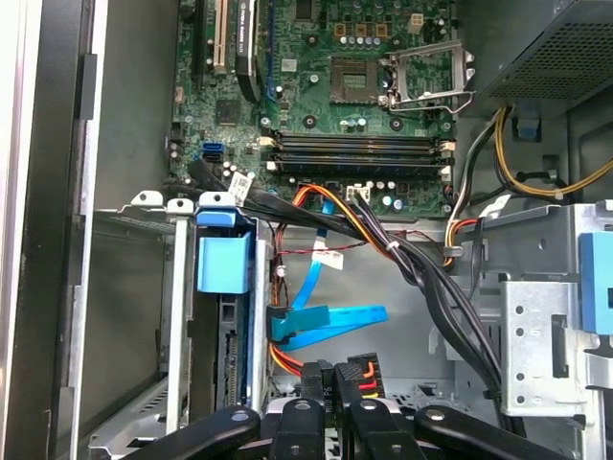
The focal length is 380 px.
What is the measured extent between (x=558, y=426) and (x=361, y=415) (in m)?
0.14

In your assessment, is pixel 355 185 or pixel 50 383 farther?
pixel 355 185

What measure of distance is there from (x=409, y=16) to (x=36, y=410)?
38.2 cm

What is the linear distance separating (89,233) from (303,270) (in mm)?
191

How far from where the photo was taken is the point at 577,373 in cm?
17.1

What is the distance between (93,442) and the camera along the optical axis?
0.18 meters

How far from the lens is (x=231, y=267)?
180 millimetres

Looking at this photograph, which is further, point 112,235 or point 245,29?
point 245,29

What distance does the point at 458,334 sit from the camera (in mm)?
210

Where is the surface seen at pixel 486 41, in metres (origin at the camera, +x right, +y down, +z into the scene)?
(0.139, -0.148, 0.288)

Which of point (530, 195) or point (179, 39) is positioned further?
point (179, 39)

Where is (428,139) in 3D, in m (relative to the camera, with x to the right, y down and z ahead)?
(0.106, -0.081, 0.322)

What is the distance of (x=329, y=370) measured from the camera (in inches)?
6.18

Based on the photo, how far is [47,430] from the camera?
0.16 metres

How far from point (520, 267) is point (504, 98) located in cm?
15.5

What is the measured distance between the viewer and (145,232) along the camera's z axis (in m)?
0.29

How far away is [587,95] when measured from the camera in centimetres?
29.2
